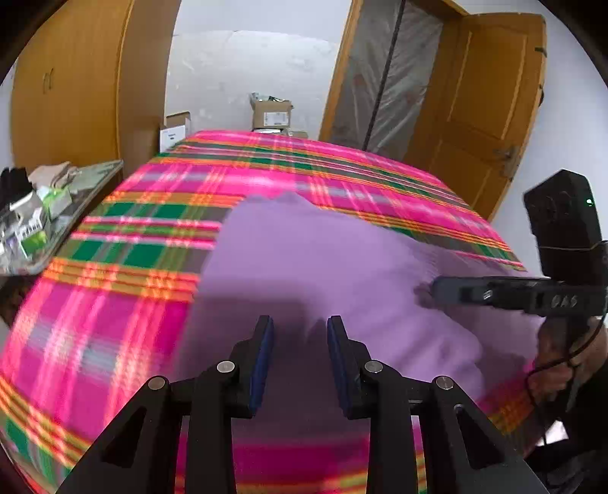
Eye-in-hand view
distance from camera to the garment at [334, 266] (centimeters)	16.9
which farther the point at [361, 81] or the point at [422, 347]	point at [361, 81]
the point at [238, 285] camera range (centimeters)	14.9
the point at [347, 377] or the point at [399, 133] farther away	point at [399, 133]
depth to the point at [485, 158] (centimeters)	88.9
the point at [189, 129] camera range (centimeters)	106.2
